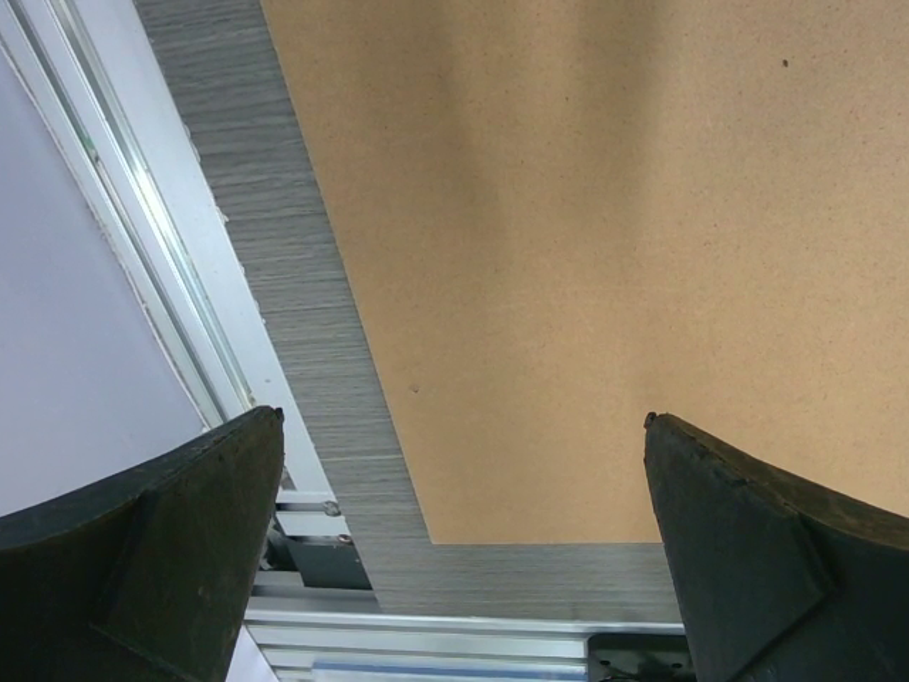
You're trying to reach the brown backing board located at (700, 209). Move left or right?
Right
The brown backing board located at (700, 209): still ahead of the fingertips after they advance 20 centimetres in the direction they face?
No
